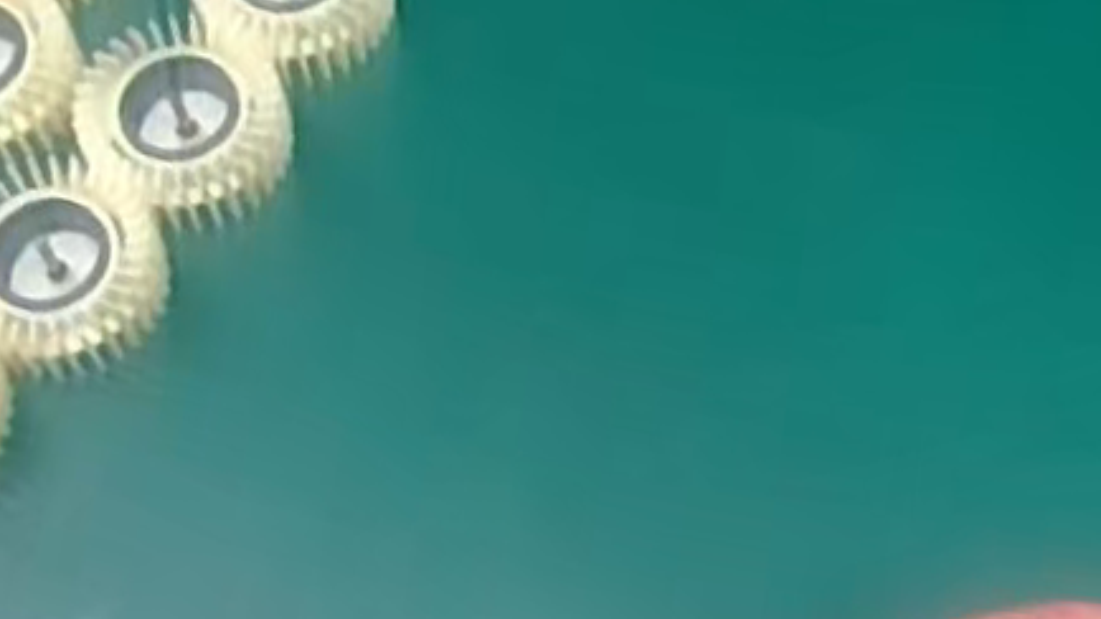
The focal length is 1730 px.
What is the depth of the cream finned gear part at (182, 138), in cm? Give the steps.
Edge pixels: (71, 125), (293, 125)
Actual size: about 3.5 cm
Apparent size = 293 - 71 = 222 px
Distance from the camera = focal length * actual size / apparent size = 1730 * 3.5 / 222 = 27.3 cm
